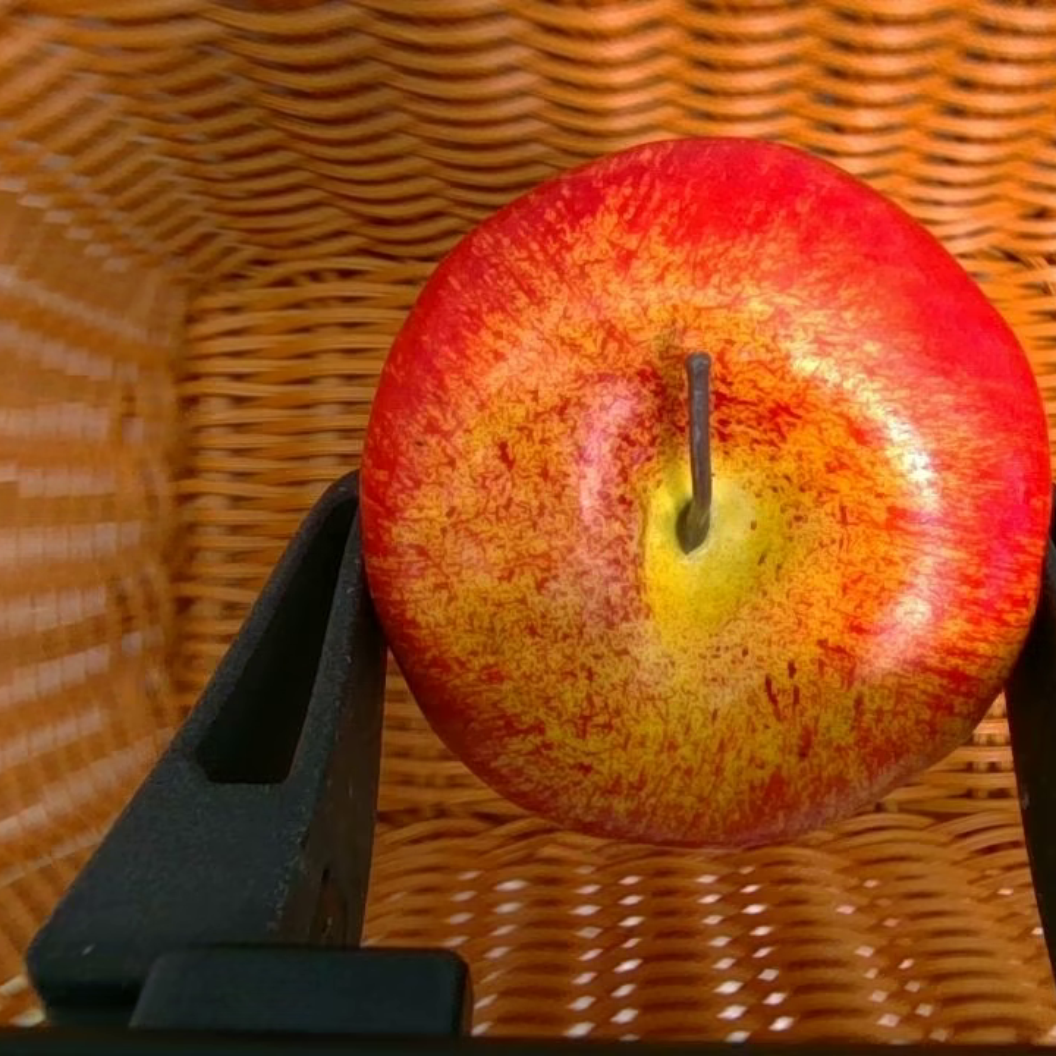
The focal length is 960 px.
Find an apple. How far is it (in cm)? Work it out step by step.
Position in the image: (691, 679)
Edges: (706, 140), (706, 844)
Span in pixels = 844 - 140 = 704 px
Real span ≈ 6.9 cm
Depth = focal length × real span / span in pixels = 960 × 6.9 / 704 = 9.4 cm
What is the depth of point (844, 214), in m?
0.089
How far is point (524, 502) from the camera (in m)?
0.090
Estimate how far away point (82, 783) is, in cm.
17.8
